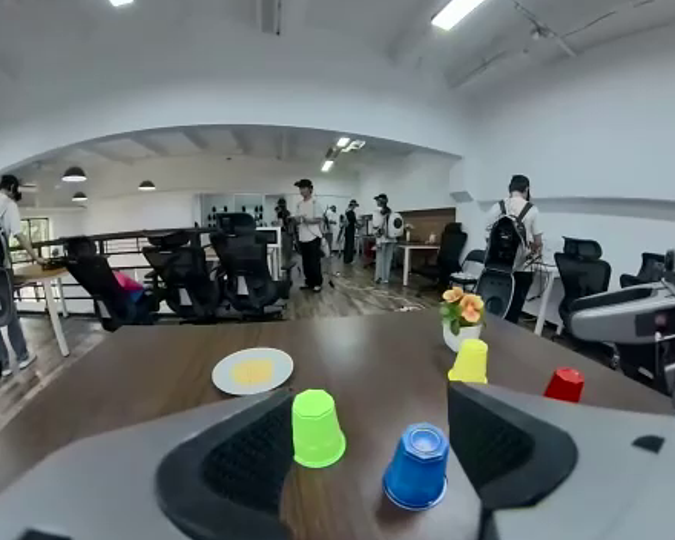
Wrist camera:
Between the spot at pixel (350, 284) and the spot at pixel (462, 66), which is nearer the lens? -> The spot at pixel (462, 66).
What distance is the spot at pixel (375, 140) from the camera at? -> About 2.66 m.
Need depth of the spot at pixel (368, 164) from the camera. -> About 5.36 m.
